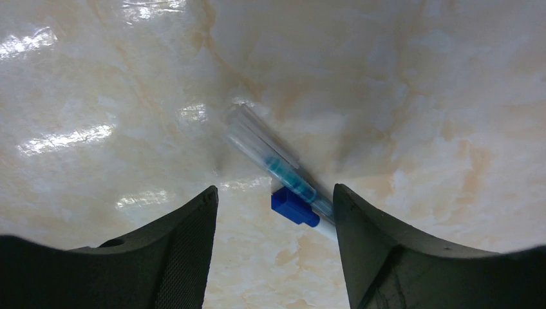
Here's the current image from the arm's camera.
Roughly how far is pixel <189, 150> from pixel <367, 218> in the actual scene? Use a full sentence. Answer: Between pixel <189, 150> and pixel <367, 218>, the distance is 93 millimeters.
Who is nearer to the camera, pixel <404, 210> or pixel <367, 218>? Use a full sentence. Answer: In this photo, of pixel <404, 210> and pixel <367, 218>, the one closer to the camera is pixel <367, 218>.
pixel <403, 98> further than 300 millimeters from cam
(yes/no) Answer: no
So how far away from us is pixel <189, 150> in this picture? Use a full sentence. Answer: In camera coordinates, pixel <189, 150> has a depth of 144 millimeters.
